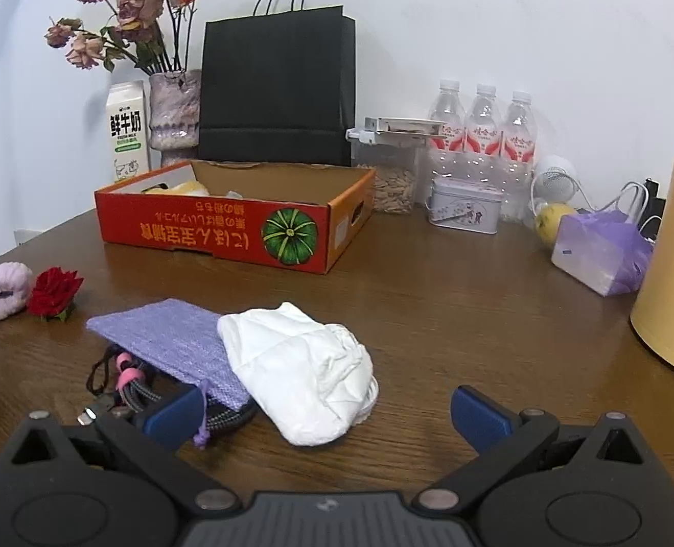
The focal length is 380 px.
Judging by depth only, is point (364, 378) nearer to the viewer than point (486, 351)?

yep

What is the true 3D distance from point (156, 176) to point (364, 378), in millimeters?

490

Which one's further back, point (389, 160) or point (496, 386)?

point (389, 160)

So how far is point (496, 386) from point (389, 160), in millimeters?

402

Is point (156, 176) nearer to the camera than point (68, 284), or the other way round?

point (68, 284)

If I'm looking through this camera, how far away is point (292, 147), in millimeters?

572

